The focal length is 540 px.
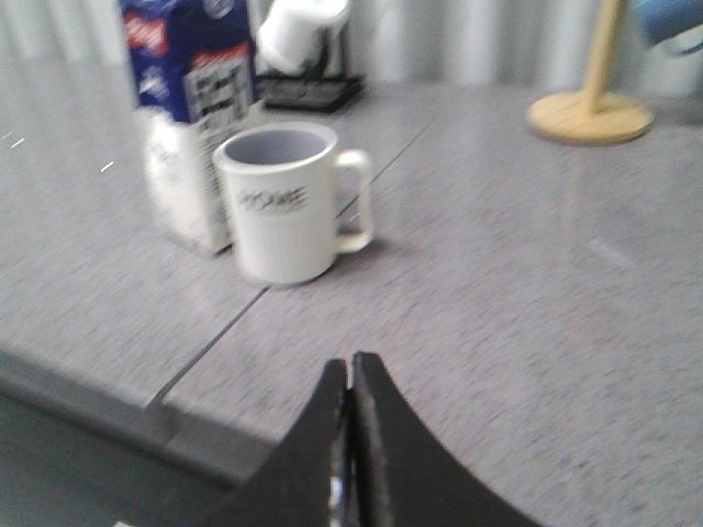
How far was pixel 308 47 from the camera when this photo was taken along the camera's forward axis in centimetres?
66.5

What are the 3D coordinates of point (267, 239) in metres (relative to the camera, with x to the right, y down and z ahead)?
(-0.057, -0.008, 0.379)

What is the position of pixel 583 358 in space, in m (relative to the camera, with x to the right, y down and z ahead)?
(0.139, 0.064, 0.321)

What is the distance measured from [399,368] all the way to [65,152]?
566 mm

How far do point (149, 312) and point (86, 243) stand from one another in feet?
0.460

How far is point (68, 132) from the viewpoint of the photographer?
0.751 m

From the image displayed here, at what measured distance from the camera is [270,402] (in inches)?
12.32

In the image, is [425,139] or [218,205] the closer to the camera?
[218,205]

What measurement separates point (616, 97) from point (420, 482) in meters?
0.692

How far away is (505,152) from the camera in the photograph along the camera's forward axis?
22.85 inches

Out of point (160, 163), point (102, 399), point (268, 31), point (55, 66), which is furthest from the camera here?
point (55, 66)

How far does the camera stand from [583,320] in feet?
1.148

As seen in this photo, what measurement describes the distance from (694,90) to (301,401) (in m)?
0.656

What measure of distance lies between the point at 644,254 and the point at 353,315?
0.732ft

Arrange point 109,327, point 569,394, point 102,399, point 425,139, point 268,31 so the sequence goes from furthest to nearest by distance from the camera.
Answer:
point 268,31, point 425,139, point 109,327, point 102,399, point 569,394

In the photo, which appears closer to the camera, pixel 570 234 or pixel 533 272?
pixel 533 272

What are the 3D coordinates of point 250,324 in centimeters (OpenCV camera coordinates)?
(-6.7, 5.1, 37.3)

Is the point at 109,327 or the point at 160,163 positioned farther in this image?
the point at 160,163

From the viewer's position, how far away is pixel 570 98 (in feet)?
2.148

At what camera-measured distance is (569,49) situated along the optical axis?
0.710m

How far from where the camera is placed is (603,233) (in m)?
0.433

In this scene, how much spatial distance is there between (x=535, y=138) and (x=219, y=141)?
364 millimetres

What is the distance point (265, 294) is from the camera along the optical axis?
0.399 m
